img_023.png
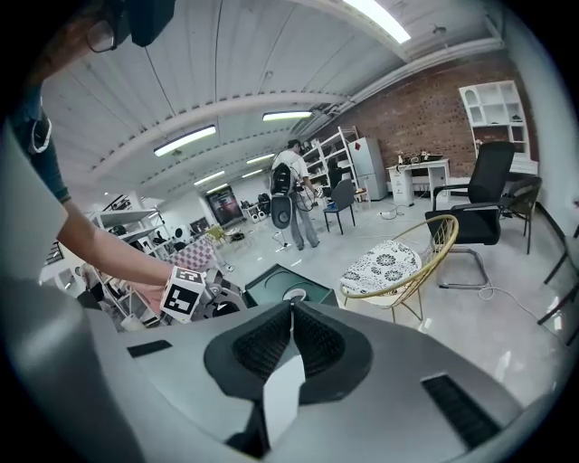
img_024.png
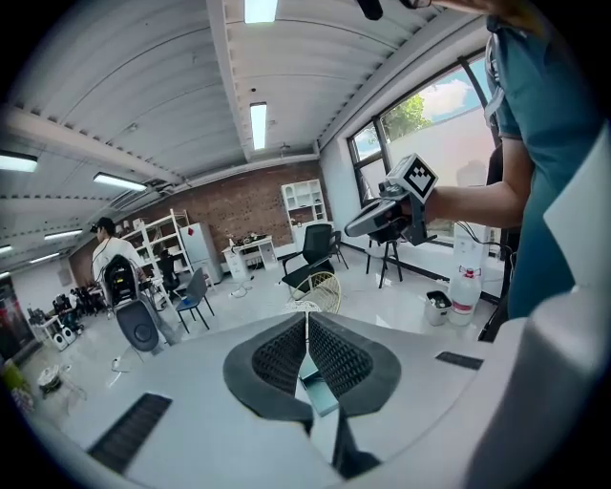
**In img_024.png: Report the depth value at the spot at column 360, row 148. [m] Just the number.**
4.09

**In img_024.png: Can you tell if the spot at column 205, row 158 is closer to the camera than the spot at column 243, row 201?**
Yes

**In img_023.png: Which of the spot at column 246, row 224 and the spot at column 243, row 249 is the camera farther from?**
spot at column 246, row 224

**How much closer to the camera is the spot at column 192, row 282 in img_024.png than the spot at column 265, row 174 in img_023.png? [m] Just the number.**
5.61

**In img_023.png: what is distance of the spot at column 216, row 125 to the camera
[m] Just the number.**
3.48

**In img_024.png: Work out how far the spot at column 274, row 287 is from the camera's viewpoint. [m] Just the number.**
3.68

